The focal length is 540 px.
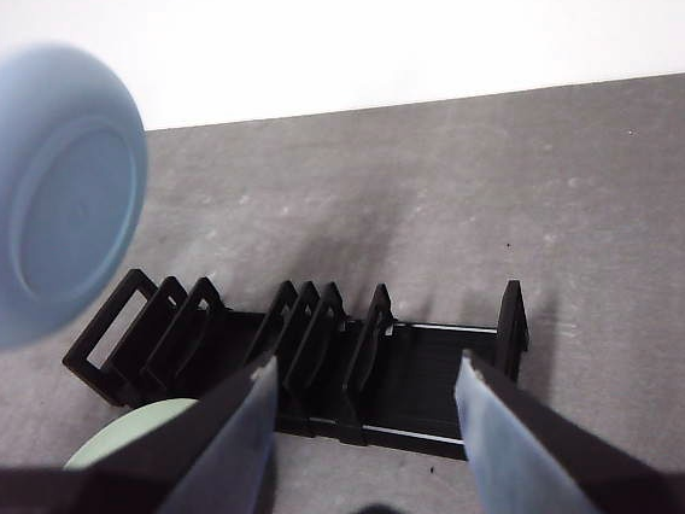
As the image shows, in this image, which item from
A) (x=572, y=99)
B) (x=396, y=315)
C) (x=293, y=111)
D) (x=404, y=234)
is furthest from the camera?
(x=293, y=111)

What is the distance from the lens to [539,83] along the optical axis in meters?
0.721

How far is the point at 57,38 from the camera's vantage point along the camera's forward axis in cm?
92.6

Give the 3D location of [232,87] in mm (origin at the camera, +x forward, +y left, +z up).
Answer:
(889, 177, 273)

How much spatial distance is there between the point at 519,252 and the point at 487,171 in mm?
139

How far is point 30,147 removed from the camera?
31.4 cm

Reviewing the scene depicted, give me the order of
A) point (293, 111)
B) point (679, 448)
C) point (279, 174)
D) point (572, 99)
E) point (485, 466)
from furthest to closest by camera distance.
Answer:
point (293, 111)
point (279, 174)
point (572, 99)
point (679, 448)
point (485, 466)

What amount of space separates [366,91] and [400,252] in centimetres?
33.4

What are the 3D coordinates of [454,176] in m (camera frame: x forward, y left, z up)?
(0.649, -0.134, 0.097)

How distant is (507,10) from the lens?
671mm

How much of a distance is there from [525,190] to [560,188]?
1.43 inches

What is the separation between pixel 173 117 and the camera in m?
0.977

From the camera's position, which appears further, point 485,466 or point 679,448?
point 679,448

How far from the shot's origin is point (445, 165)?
0.667 m

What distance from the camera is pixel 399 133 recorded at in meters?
0.752

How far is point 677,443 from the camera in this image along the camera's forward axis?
0.367 metres

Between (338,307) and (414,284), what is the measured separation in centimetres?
9.2

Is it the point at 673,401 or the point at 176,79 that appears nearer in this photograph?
the point at 673,401

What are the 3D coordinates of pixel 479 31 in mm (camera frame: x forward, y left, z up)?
(700, -177, 291)

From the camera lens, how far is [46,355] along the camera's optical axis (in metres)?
0.658

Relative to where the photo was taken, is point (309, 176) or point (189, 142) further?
point (189, 142)

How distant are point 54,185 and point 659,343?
445 millimetres

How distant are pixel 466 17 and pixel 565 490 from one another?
28.20 inches
